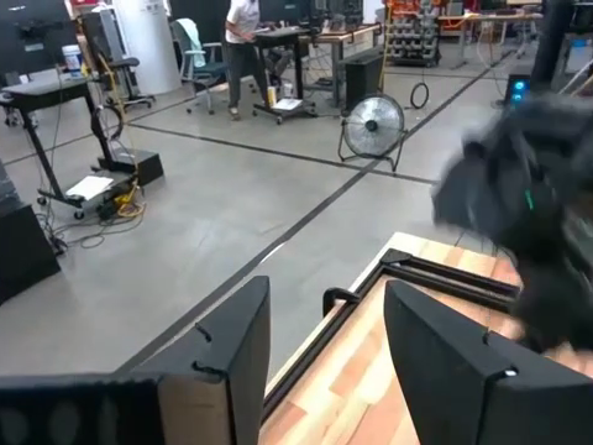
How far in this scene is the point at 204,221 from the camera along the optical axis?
9.477 feet

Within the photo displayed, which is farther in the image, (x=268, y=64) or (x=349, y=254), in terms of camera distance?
(x=268, y=64)

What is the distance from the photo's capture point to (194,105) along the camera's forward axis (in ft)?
17.82

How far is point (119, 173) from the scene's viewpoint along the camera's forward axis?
3403 mm

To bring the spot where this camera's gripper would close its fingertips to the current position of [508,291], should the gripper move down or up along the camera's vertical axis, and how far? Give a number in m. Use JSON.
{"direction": "down", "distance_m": 0.123}

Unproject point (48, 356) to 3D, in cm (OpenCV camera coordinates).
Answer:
(-122.2, 66.2, 195.1)

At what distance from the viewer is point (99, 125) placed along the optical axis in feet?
10.32

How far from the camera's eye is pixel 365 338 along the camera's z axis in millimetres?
771

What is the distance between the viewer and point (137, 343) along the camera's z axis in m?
1.97

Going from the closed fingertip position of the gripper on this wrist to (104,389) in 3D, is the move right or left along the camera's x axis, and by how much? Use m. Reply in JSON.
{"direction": "left", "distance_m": 0.027}

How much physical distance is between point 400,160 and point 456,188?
3.25 metres

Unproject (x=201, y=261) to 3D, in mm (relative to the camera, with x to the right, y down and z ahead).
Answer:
(-585, 242, 2483)

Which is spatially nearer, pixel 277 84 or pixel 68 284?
pixel 68 284

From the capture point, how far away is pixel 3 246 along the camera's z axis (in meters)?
2.26

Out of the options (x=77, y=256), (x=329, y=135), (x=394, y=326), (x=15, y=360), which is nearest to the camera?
(x=394, y=326)

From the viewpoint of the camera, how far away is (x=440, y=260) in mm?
945

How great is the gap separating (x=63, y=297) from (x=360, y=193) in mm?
2054

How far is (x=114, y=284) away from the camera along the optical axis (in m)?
2.38

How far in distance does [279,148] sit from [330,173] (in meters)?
0.76

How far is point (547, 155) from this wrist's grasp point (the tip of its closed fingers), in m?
0.23

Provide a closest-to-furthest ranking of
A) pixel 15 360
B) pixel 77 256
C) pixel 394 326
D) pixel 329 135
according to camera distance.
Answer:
pixel 394 326 < pixel 15 360 < pixel 77 256 < pixel 329 135

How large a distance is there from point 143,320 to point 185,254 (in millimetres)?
577

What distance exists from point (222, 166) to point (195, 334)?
368.4 cm

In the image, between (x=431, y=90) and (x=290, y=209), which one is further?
(x=431, y=90)

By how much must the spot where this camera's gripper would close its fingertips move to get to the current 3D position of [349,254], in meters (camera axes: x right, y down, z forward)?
(0.301, 0.167, 2.260)

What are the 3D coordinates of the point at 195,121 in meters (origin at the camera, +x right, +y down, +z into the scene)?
(-1.211, -1.212, 4.827)

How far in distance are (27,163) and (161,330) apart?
291.4 centimetres
